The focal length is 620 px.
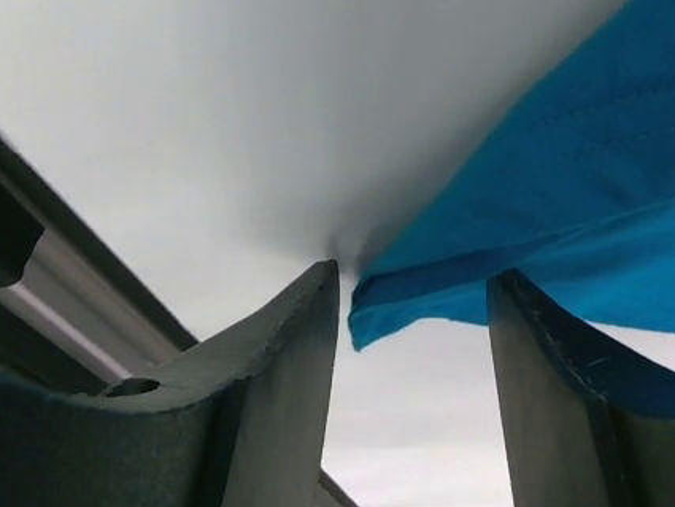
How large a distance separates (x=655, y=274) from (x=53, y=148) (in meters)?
0.15

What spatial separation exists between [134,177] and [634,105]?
0.369ft

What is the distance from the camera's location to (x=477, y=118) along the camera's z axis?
0.413 feet

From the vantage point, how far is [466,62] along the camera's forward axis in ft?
0.38

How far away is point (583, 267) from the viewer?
0.15 metres

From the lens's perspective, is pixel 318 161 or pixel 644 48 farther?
pixel 318 161

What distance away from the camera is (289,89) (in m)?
0.13

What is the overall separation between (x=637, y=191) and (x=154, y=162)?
108 millimetres

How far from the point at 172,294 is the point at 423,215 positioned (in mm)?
81

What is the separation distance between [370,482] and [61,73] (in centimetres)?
23.2

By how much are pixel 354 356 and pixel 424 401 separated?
0.126 feet

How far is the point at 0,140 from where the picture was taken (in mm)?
160

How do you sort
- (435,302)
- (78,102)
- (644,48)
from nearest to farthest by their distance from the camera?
(644,48), (78,102), (435,302)

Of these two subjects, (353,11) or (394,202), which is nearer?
(353,11)

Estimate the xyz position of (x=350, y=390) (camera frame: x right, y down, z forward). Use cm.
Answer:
(0.5, 4.8, 22.4)

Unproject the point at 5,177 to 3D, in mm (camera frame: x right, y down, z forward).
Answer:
(-85, -20, 169)

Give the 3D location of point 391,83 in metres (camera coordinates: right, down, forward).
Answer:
(0.011, -0.034, 0.122)

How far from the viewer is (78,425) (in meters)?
0.05

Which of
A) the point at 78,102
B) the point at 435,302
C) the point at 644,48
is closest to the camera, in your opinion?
the point at 644,48

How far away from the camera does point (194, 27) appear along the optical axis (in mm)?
120

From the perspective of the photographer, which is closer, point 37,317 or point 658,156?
point 658,156

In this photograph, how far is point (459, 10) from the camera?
0.356 feet

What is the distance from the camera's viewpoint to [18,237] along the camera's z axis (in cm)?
17.8
